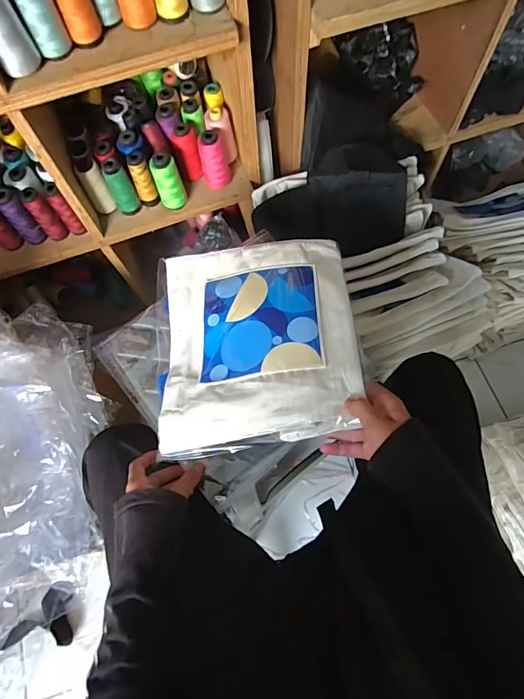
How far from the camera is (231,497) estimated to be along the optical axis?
526 millimetres

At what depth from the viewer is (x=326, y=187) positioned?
772mm

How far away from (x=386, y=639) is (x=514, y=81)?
42.96 inches

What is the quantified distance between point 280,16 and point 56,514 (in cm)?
82.9

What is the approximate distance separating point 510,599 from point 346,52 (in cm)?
104.5

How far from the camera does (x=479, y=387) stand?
1.049 m

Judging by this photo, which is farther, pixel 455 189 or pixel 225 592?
pixel 455 189

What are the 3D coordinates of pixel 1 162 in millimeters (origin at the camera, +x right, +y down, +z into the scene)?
(-490, -352, 788)

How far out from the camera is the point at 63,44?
556mm

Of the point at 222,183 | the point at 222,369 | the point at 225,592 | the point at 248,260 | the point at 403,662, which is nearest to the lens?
the point at 403,662

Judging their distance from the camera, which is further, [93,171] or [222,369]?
[93,171]

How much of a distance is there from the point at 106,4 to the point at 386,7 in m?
0.392

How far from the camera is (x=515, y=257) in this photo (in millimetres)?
895

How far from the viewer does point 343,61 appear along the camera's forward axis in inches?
37.01

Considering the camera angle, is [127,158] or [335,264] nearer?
[335,264]

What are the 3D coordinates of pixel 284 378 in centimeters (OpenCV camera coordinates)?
(2.5, 3.3, 47.3)

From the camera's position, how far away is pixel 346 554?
45.3 cm

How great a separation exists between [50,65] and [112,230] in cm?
32.2

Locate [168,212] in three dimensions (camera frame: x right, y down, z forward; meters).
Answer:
(-0.192, -0.282, 0.866)

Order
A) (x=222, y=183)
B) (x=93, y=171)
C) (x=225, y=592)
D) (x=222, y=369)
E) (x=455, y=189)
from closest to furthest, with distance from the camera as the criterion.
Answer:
(x=225, y=592) < (x=222, y=369) < (x=93, y=171) < (x=222, y=183) < (x=455, y=189)

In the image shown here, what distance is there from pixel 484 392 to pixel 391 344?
41.6 centimetres

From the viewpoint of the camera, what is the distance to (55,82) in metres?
0.552

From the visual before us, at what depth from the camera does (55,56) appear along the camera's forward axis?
1.842 feet
